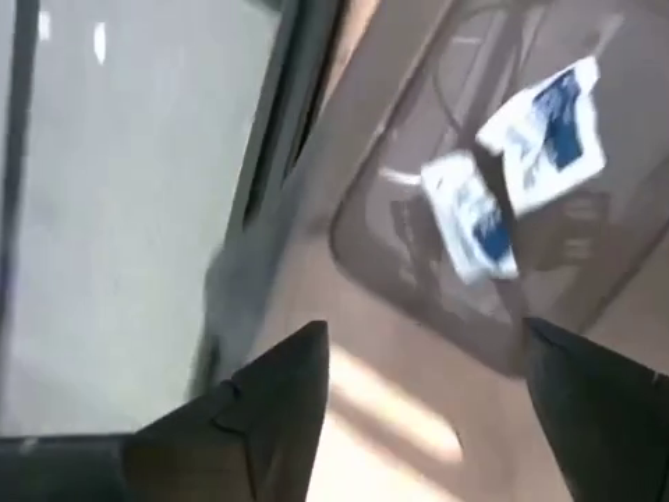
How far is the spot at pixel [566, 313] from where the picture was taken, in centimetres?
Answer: roughly 18 centimetres
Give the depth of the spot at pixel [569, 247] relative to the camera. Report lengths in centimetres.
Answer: roughly 18 centimetres
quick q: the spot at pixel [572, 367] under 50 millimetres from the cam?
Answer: no
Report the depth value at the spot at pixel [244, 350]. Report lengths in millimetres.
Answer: roughly 229 millimetres
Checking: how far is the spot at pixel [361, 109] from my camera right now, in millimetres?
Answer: roughly 193 millimetres
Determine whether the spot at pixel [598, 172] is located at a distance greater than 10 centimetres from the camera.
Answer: yes
